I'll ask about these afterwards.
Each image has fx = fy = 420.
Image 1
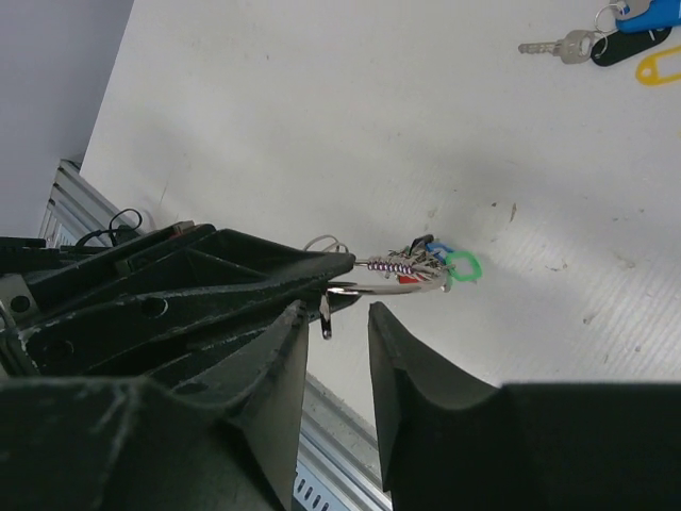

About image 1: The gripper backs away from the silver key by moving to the left.
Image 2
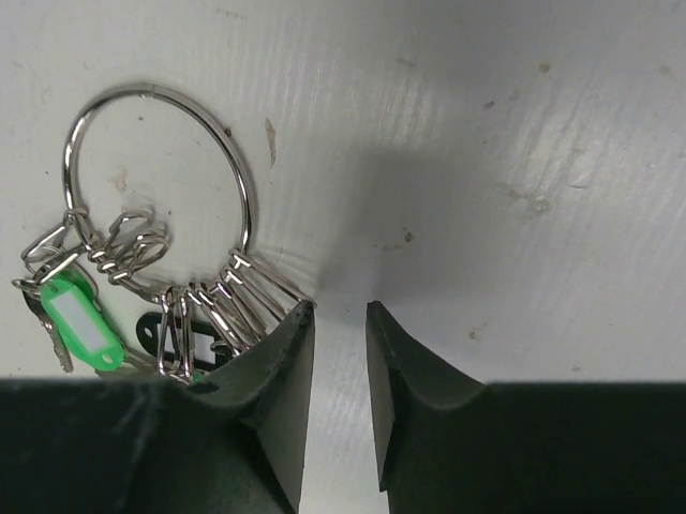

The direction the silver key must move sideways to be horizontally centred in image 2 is right.
